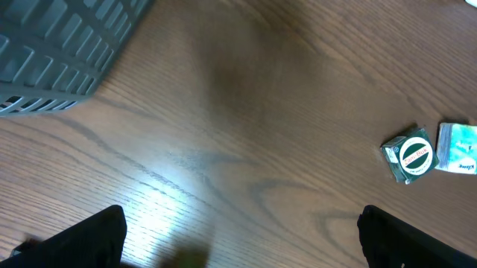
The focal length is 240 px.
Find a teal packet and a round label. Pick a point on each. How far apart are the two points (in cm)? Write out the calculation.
Teal packet: pixel (457, 135), depth: about 36.1 cm
Round label: pixel (416, 152), depth: about 35.3 cm
Difference in the image plane: about 7.5 cm
Depth difference = 36.1 - 35.3 = 0.8 cm
Total distance = sqrt(difference in the image plane^2 + depth difference^2) = sqrt(7.5^2 + 0.8^2) = 7.5 cm
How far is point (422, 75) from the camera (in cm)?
37.9
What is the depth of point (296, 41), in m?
0.346
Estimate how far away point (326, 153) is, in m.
0.357
